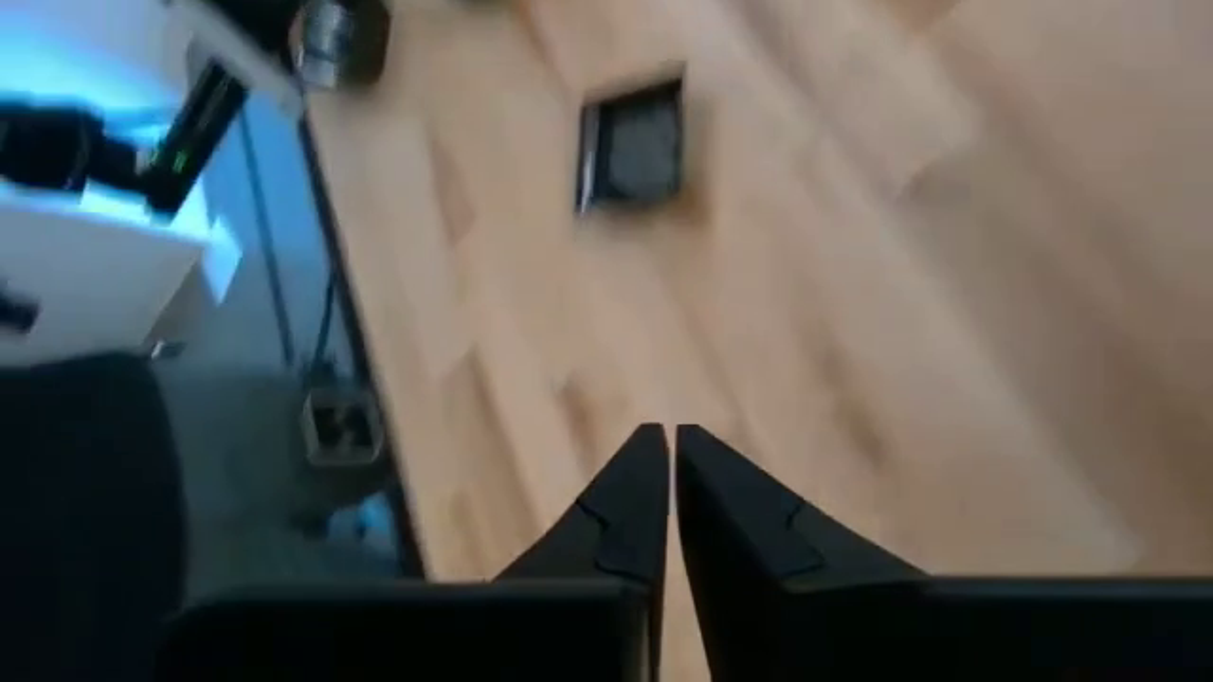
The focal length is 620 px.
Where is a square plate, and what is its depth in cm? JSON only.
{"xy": [632, 146], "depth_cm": 30.1}
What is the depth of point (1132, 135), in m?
0.191
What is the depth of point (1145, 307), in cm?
18.5
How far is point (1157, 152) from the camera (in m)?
0.187
